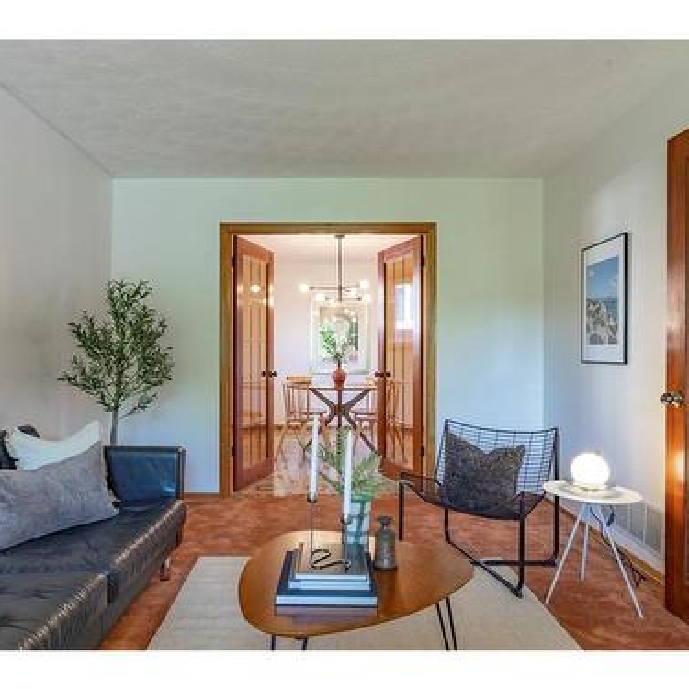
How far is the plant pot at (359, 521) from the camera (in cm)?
190.2
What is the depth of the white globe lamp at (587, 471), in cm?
248.9
